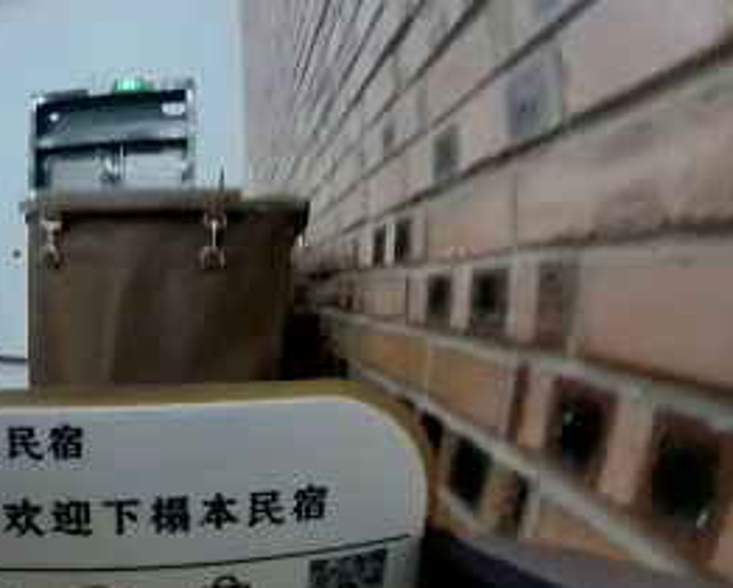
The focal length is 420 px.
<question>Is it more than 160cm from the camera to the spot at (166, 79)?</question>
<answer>Yep.</answer>
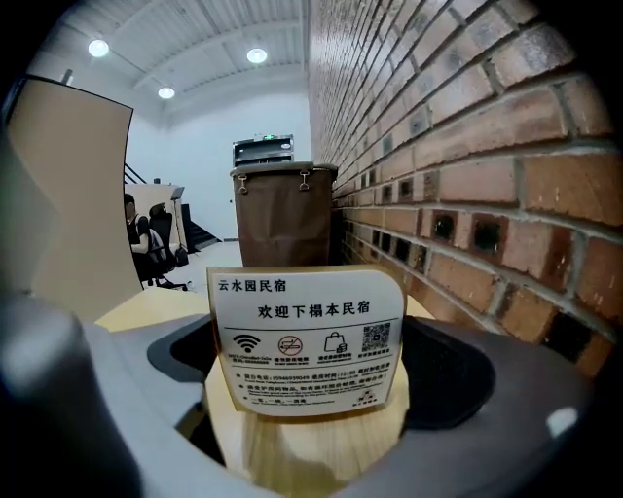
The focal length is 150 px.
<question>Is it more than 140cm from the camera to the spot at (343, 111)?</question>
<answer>Nope.</answer>
